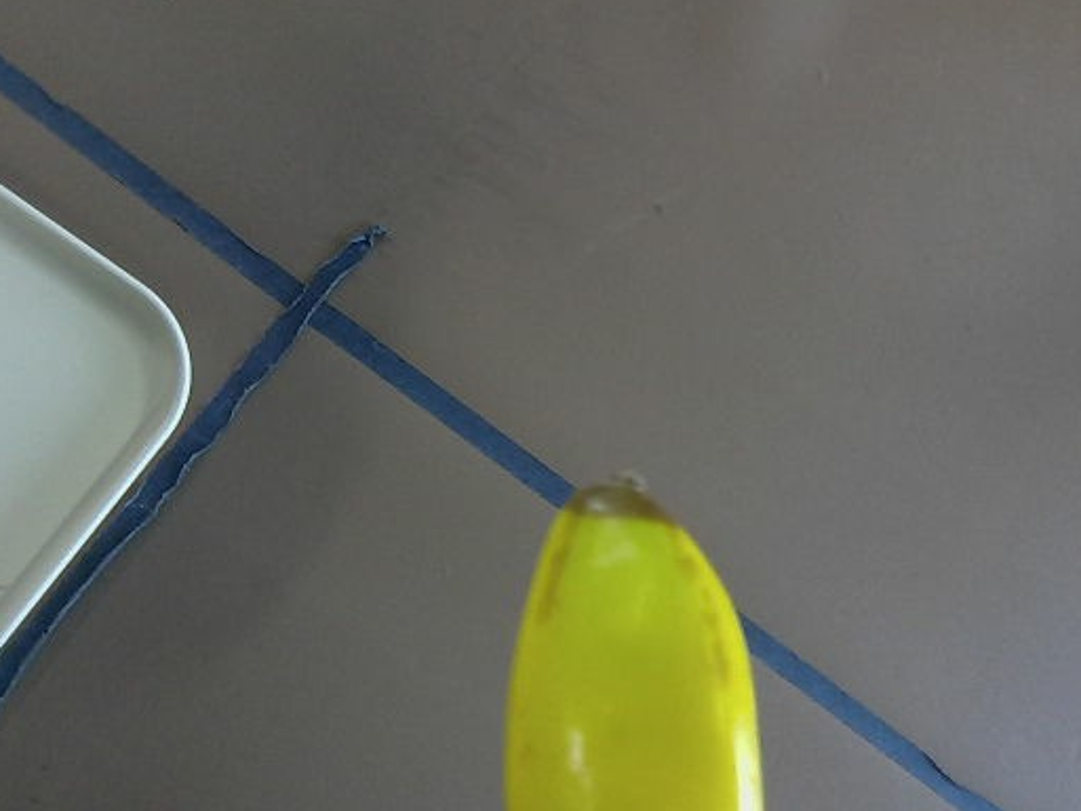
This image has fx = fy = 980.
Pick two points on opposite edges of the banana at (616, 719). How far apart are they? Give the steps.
True size: about 3.9 cm
Opposite edges: (508, 725), (755, 712)
Size in pixels = sqrt((755 - 508)^2 + (725 - 712)^2) = 247 px
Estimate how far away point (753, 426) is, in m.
0.38
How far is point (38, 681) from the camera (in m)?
0.30
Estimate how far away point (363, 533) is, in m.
0.33
